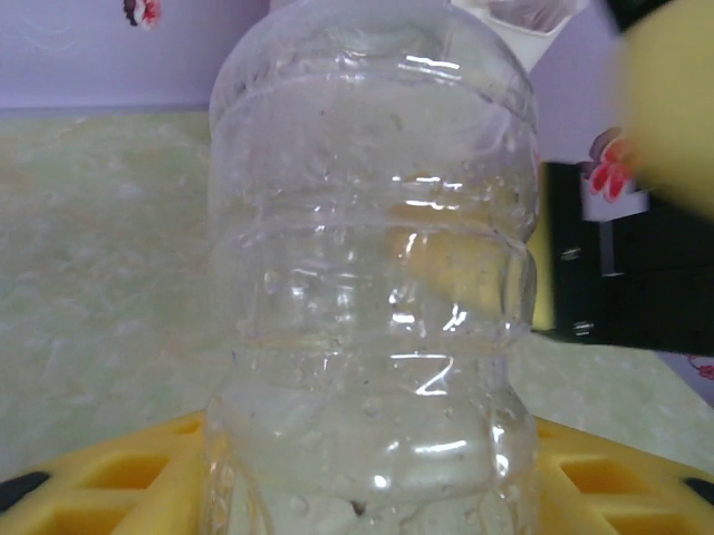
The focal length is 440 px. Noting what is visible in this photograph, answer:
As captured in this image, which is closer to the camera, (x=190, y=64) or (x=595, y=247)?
(x=595, y=247)

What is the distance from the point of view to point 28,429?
25.6cm

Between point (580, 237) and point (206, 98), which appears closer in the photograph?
point (580, 237)

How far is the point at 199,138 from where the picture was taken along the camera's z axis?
1.603ft

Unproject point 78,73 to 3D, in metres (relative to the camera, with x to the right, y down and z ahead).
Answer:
(-0.288, -0.201, 0.450)

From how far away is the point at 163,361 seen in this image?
0.312m

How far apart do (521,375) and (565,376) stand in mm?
58

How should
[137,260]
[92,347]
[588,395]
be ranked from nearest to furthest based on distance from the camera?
[92,347], [137,260], [588,395]

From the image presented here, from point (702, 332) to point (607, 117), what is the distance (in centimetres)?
55.2

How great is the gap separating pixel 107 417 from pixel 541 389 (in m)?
0.372

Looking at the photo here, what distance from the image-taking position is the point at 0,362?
27.3 centimetres

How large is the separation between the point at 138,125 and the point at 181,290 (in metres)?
0.225

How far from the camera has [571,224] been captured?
14.9 cm

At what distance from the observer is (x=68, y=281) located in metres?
0.324

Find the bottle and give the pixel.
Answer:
[369, 280]

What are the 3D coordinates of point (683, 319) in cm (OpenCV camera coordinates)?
(8.9, 1.4, 11.9)

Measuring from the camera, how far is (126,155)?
43.1 cm

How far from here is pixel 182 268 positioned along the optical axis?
1.211 feet
